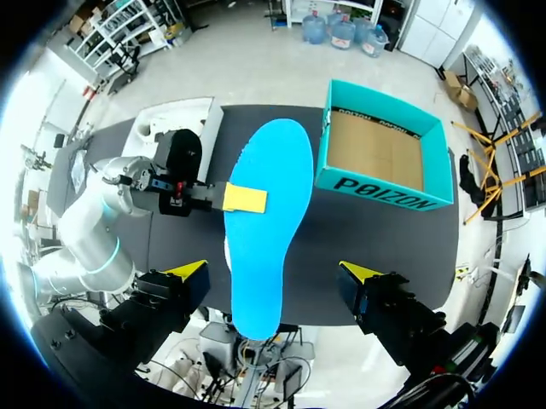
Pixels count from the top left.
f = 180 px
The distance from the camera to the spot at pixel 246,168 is 18.9 centimetres.
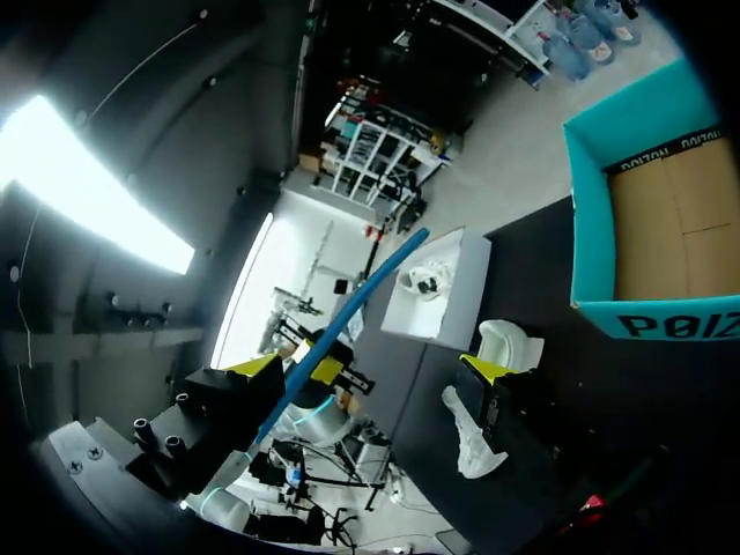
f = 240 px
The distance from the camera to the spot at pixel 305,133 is 444.6 centimetres.
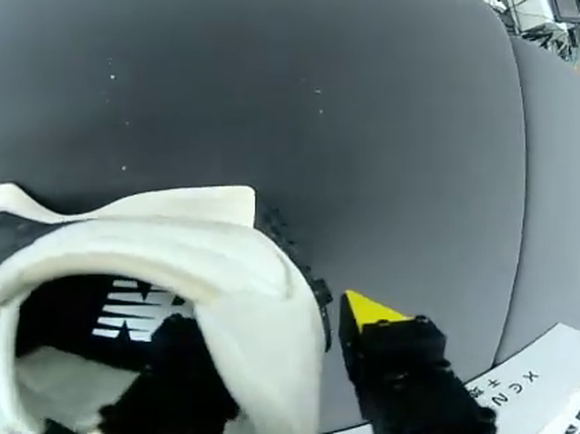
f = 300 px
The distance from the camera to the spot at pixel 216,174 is 15.2 centimetres.
